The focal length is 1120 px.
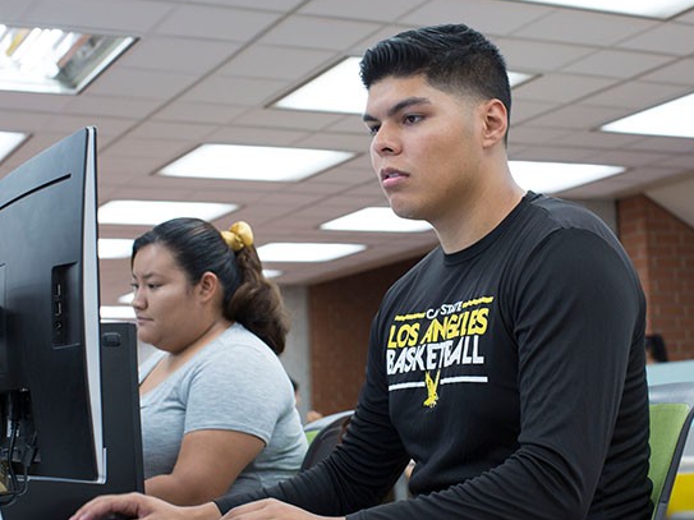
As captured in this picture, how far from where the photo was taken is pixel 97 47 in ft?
16.8

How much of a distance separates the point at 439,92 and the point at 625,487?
504mm

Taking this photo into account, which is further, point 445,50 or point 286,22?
point 286,22

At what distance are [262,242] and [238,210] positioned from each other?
1.44 metres

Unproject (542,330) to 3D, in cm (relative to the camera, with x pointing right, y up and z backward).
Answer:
(20, -7, -117)

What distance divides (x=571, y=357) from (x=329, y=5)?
11.7 feet

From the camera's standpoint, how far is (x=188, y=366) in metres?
2.15

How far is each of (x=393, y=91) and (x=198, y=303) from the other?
3.47ft

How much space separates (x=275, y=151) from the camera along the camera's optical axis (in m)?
6.93

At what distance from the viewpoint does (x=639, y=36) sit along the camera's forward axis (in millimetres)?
5046

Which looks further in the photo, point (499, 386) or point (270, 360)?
point (270, 360)

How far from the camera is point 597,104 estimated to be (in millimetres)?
6116

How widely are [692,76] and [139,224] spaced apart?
15.5ft

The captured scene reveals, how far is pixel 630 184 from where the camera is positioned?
27.2 ft

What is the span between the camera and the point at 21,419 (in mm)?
1212

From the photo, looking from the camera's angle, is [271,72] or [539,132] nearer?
[271,72]

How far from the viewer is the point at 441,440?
4.28ft

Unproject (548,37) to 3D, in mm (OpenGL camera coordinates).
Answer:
(900, 991, -4985)

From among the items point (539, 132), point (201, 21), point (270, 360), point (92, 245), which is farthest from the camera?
point (539, 132)

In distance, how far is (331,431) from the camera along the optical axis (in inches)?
82.5

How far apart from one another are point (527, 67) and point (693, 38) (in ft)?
2.53

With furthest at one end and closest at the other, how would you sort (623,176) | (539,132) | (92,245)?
1. (623,176)
2. (539,132)
3. (92,245)

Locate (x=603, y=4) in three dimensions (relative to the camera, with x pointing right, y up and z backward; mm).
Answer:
(1072, 1067, -4668)
